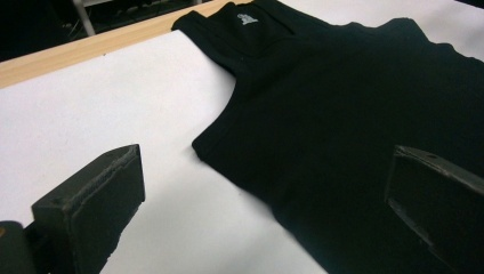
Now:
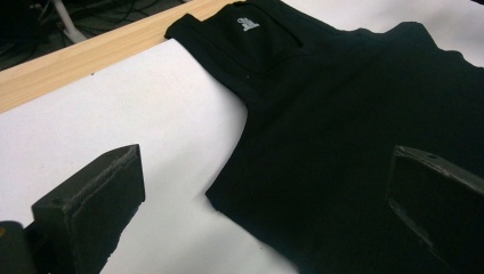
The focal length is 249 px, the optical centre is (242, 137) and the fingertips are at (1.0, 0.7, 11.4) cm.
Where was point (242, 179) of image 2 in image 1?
[227, 135]
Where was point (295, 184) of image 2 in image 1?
[277, 143]
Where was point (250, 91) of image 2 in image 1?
[242, 70]
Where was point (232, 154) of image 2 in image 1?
[219, 116]
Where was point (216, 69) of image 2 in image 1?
[214, 52]
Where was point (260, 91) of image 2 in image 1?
[251, 69]
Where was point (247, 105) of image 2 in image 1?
[237, 79]
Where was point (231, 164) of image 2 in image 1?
[217, 125]
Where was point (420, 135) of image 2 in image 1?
[404, 110]
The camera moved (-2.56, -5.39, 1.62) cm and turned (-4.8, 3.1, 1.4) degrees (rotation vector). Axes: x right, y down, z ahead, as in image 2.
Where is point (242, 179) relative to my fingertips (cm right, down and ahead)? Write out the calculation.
Same point in image 1: (227, 135)
Lens distortion: small
Without the rotation = (227, 135) rotated by (4.8, -3.1, -1.4) degrees = (213, 115)
Parallax in y = 115 − 179 = -64 px
Pixels from centre = 115 − 137 = -22 px
Depth = (focal length × move down − pixels from centre × move ahead) ÷ parallax = (249 × (-5.39) − (-22) × 1.62) ÷ (-64) = (-1342.11 − (-35.64)) ÷ (-64) = -1306.47 ÷ (-64) = 20.4 cm
Right of the camera = (x − centre x) × depth ÷ focal length = (242 − 242) × 20.4 ÷ 249 = 0.0 cm
Down from the camera = (y − centre y) × depth ÷ focal length = (179 − 137) × 20.4 ÷ 249 = 3.4 cm
Offset = (right, down, depth) − fingertips = (0.0, 3.4, 20.4) − (1.0, 0.7, 11.4) = (-1.0, 2.7, 9.0) cm
Would closing now pinch that exact spot? no
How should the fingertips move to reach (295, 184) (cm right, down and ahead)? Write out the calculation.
Same point in image 1: (277, 143)
Lens distortion: small
Without the rotation = (277, 143) rotated by (4.8, -3.1, -1.4) degrees = (263, 121)
Parallax in y = 121 − 184 = -63 px
Pixels from centre = 121 − 137 = -16 px
Depth = (focal length × move down − pixels from centre × move ahead) ÷ parallax = (249 × (-5.39) − (-16) × 1.62) ÷ (-63) = (-1342.11 − (-25.92)) ÷ (-63) = -1316.19 ÷ (-63) = 20.9 cm
Right of the camera = (x − centre x) × depth ÷ focal length = (295 − 242) × 20.9 ÷ 249 = 4.4 cm
Down from the camera = (y − centre y) × depth ÷ focal length = (184 − 137) × 20.9 ÷ 249 = 3.9 cm
Offset = (right, down, depth) − fingertips = (4.4, 3.9, 20.9) − (1.0, 0.7, 11.4) = (3.4, 3.2, 9.5) cm
Would closing now pinch that exact spot? no
